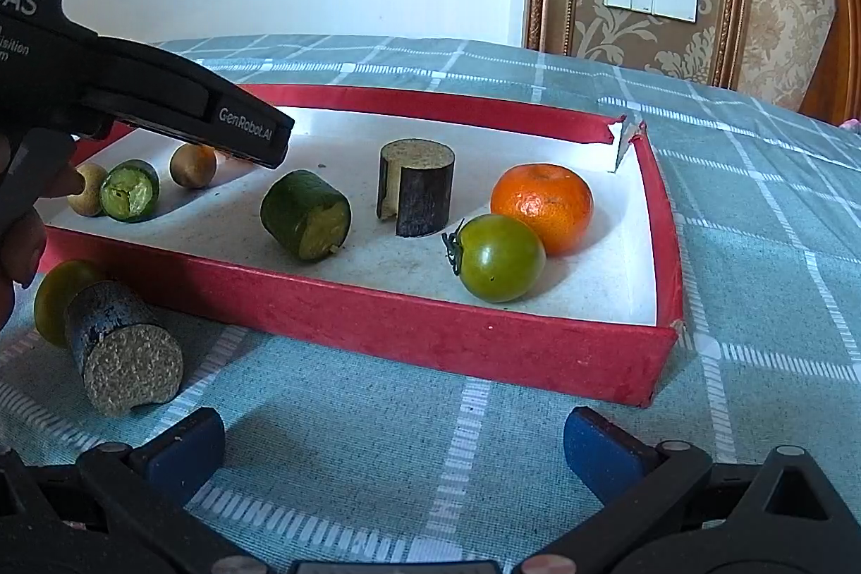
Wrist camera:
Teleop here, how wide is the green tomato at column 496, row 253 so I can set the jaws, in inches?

around 1.3 inches

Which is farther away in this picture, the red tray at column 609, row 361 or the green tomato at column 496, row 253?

the green tomato

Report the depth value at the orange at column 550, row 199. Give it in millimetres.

around 210 millimetres

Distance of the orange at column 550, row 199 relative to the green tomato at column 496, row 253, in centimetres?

around 4.5 centimetres

